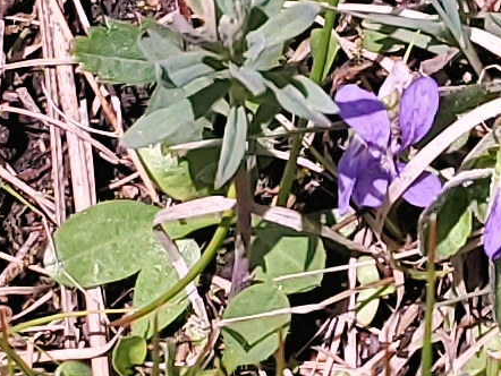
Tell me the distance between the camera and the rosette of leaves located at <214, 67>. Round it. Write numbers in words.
Twenty-four centimetres.
